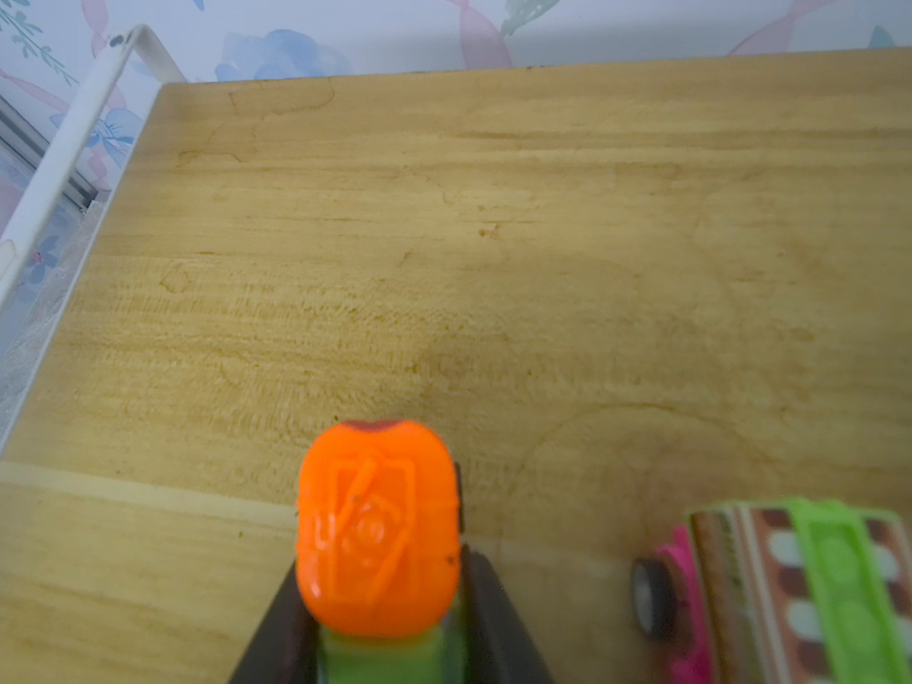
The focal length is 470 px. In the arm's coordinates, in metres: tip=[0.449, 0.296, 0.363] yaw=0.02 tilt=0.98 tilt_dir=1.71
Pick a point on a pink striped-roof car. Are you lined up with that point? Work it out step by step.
Pink striped-roof car: pixel (803, 612)
Where the gripper would land if lowered vertically: (384, 580)
Offset right in the picture ≈ 0.061 m
Offset up in the picture ≈ -0.004 m
Picture right, in the arm's axes = (cos(yaw), sin(yaw)) = (cos(0.02), sin(0.02)) = (1.000, 0.020)
Picture up, in the arm's axes = (-sin(yaw), cos(yaw)) = (-0.020, 1.000)
Move = offset right · picture right + offset up · picture up = 0.061 · (1.000, 0.020) + (-0.004) · (-0.020, 1.000) = (0.061, -0.003) m
New position = tip + move = (0.449, 0.296) + (0.061, -0.003) = (0.510, 0.293) m
Distance to move = √(0.061² + (-0.003)²) = 0.061 m
Lined up (within 0.02 m)? 0.061 ≥ 0.02, so no
